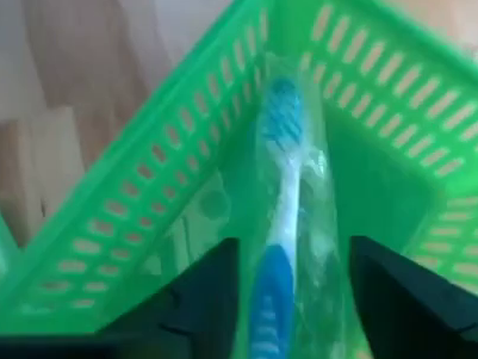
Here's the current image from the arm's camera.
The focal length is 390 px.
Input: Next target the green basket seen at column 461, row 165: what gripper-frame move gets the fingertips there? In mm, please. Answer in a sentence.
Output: The gripper-frame move from the fingertips to the green basket is 63 mm to the right, 12 mm up and 41 mm forward.
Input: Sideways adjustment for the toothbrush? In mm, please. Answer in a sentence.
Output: The lateral shift required before the jaws line up with the toothbrush is 9 mm to the left.
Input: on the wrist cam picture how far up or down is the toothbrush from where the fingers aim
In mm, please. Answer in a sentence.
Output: In the wrist view, the vertical jog that puts the tool tip in line with the toothbrush is 9 mm down.
